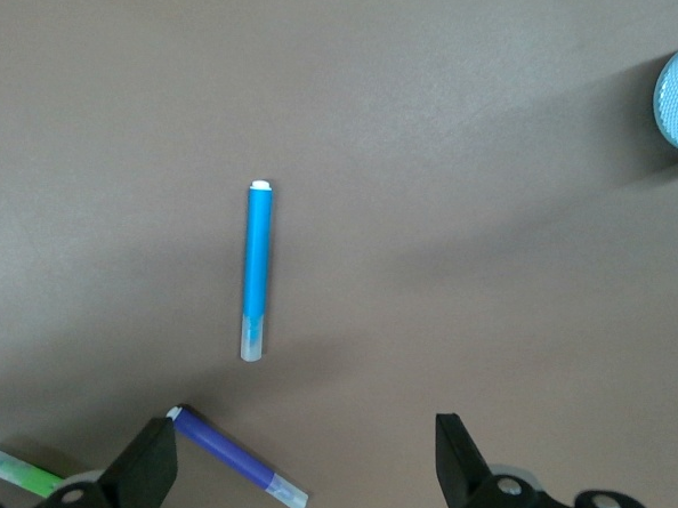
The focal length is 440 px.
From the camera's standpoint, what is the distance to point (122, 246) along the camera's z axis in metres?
0.318

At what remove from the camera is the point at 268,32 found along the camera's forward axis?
0.305 meters

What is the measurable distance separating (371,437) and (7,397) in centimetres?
28.3

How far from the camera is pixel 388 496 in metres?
0.364

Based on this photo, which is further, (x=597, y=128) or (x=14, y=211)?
(x=597, y=128)

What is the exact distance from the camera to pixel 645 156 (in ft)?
1.104

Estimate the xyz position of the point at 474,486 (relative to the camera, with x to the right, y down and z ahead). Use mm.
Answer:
(34, 59, 111)

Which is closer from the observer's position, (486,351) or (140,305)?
(140,305)

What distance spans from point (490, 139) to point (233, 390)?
272 mm

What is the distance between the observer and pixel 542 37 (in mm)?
318

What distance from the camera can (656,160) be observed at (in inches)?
13.29

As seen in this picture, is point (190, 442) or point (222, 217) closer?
point (222, 217)

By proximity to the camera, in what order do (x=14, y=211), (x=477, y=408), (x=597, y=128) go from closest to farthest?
(x=14, y=211), (x=597, y=128), (x=477, y=408)

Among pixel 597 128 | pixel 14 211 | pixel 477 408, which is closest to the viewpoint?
pixel 14 211

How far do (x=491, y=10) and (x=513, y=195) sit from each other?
0.431 ft

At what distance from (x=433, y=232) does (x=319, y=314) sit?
10.6 cm

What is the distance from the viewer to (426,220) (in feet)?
1.088

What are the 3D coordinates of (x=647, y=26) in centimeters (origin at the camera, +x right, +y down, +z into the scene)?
(22.3, -16.4, 32.2)

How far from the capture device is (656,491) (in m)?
0.382

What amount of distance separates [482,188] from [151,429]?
276mm

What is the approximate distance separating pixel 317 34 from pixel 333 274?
0.557ft

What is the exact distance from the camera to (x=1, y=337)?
32.1 centimetres

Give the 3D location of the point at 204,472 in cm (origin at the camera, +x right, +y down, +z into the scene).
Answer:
(-10.8, 17.6, 34.9)
